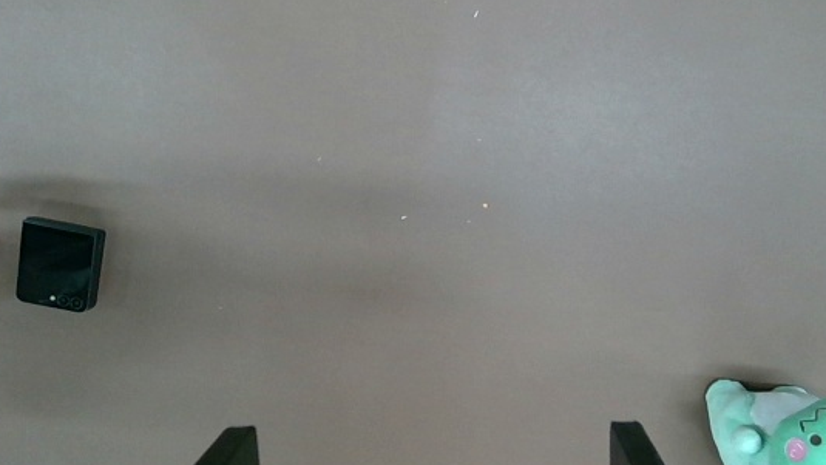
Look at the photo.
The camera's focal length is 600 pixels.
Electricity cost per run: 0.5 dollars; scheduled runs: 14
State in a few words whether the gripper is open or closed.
Open
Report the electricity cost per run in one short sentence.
The electricity cost per run is 0.5 dollars.
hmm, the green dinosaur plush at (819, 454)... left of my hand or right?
right
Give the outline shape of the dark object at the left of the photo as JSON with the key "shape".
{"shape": "roughly square with rounded corners"}
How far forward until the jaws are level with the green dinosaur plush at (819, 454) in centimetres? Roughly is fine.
27
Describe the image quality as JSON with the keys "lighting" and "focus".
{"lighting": "dim and soft, with faint shadows", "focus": "slightly soft"}
